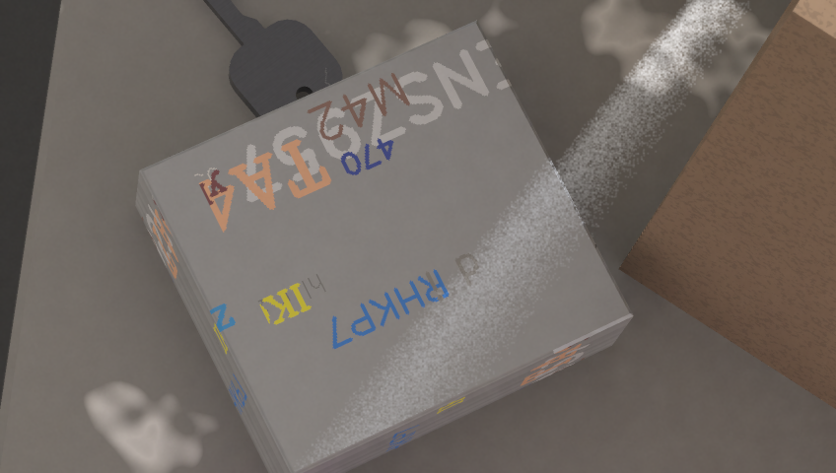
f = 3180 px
The scene depth at the key at 274,60 is 28.1 inches.
Going straight from the box at 381,256 to the spot at 452,72 covers 1.8 inches.
The estimated distance from the spot at 807,128 to the key at 274,60 is 6.4 inches.
